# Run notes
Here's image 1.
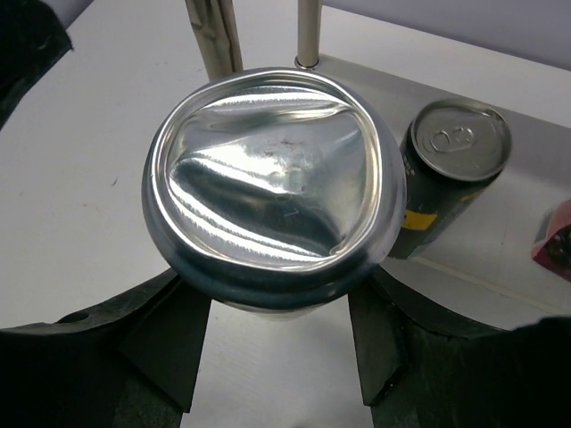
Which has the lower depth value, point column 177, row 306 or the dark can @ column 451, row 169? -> point column 177, row 306
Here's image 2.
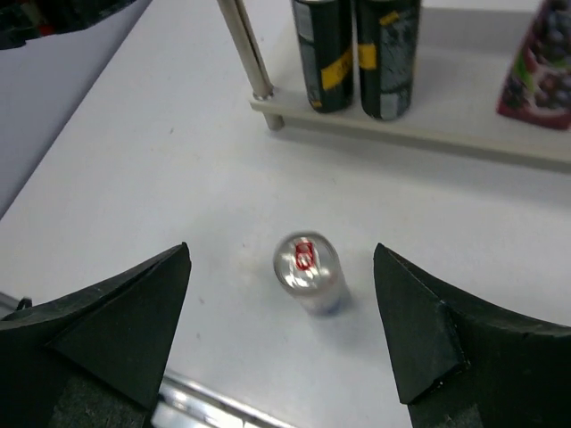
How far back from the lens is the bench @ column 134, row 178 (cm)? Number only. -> 52.9
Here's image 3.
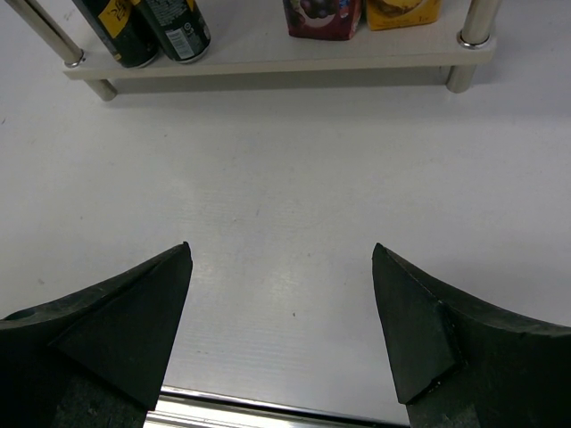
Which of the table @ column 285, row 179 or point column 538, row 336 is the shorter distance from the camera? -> point column 538, row 336
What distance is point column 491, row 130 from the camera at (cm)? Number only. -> 36.6
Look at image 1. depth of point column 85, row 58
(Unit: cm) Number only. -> 50.0
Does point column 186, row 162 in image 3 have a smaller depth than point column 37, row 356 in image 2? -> nope
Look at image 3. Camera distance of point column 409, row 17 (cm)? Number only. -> 34.3
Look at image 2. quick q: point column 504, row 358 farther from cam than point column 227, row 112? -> nope
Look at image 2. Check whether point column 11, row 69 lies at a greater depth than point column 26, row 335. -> yep
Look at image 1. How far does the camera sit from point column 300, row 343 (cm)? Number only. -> 34.5
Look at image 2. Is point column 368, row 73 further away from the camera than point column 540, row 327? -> yep
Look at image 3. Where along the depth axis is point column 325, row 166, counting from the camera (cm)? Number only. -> 38.6
